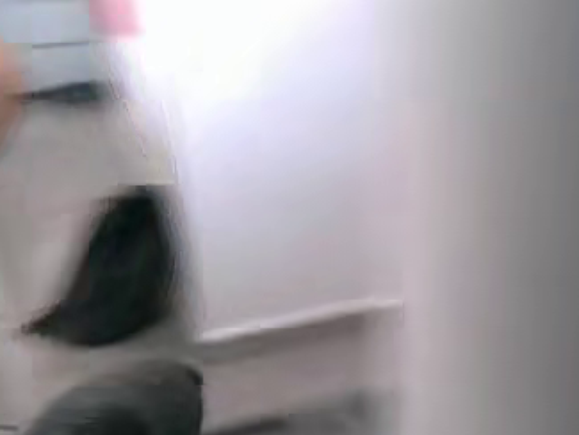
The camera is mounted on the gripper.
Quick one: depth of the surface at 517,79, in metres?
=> 0.064 m
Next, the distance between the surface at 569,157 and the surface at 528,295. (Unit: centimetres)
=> 1.3 cm
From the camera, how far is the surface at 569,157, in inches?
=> 2.4 in
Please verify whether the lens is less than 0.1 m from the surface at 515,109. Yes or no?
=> Yes
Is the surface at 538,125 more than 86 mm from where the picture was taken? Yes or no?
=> No
